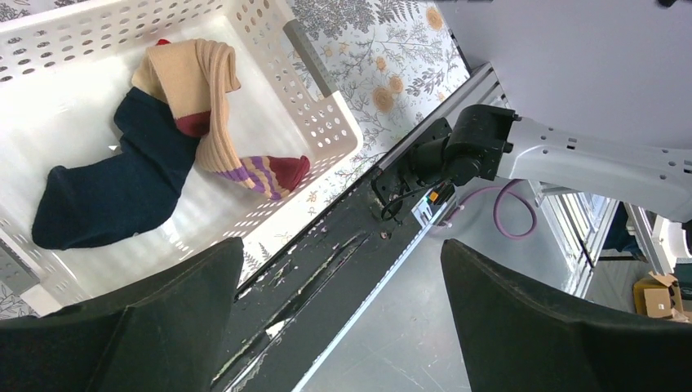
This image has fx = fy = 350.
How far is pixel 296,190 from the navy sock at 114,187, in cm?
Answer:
roughly 14.9 centimeters
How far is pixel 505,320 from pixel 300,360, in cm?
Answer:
roughly 35.2 centimeters
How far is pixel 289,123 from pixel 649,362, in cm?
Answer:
roughly 40.2 centimeters
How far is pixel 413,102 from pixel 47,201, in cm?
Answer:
roughly 46.9 centimeters
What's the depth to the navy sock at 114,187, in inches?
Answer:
10.5 inches.
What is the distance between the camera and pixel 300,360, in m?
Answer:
It's 0.393 meters away.
